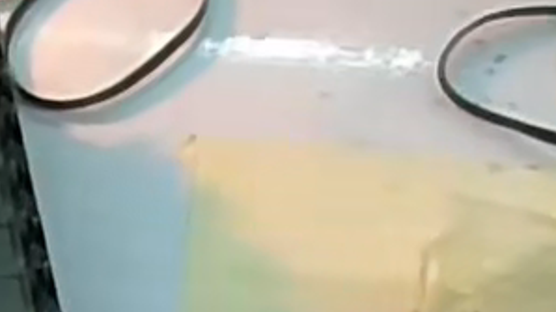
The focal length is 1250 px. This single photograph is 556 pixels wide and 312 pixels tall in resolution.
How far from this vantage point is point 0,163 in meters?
0.270

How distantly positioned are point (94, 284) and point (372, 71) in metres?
0.095

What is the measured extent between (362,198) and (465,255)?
57mm

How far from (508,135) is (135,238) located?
0.324ft

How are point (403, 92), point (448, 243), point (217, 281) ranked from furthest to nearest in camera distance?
point (403, 92)
point (217, 281)
point (448, 243)

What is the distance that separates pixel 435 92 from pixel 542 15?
41 millimetres

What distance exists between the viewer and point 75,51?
1.101ft

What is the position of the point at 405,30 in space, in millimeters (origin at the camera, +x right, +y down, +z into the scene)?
(35, -34, 344)

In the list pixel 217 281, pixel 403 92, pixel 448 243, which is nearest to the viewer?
pixel 448 243

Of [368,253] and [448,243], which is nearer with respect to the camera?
[448,243]

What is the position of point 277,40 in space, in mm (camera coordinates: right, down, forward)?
(0, -31, 341)

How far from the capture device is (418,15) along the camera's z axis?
1.135 feet

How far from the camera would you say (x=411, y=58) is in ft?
1.105

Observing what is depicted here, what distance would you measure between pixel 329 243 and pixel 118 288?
0.171 feet

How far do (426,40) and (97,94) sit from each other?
0.090 metres

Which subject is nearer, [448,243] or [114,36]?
[448,243]

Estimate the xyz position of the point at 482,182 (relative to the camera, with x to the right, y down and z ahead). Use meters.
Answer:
(0.051, 0.007, 0.315)

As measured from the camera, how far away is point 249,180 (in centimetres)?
31.6

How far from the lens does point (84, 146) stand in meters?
0.319

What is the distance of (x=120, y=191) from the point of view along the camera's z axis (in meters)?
0.312

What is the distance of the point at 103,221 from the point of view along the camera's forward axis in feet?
1.005

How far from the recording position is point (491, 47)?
0.339 metres
